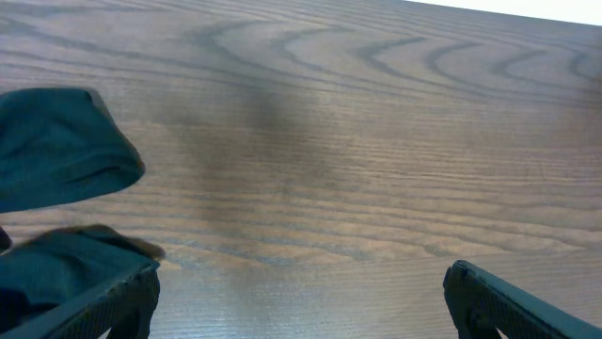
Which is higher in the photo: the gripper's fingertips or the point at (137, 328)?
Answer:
The gripper's fingertips.
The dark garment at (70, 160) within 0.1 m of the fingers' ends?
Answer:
No.
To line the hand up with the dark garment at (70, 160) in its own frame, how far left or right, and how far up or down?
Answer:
0.201 m left; 0.035 m down.
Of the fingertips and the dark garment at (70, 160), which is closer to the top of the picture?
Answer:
The dark garment at (70, 160).
